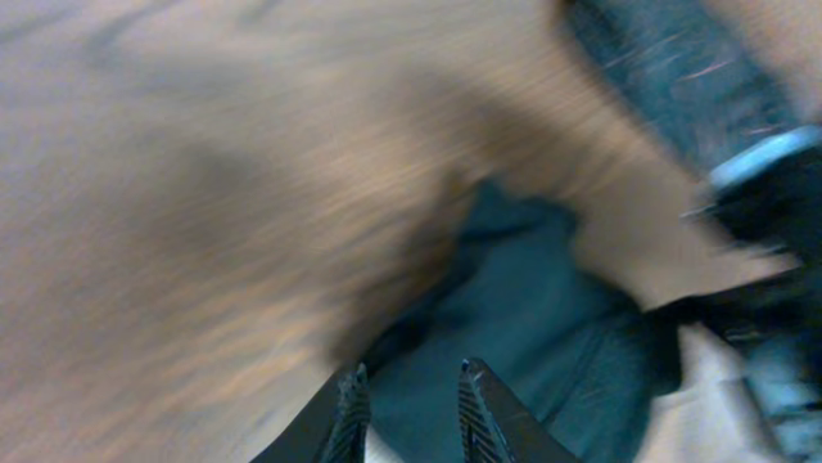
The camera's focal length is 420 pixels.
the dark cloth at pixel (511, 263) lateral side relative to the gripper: right
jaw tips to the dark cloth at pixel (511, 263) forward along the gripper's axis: 17 centimeters
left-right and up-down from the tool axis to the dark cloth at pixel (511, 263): 7 centimeters right; 7 centimeters down
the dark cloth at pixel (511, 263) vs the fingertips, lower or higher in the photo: higher
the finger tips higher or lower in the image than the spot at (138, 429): higher
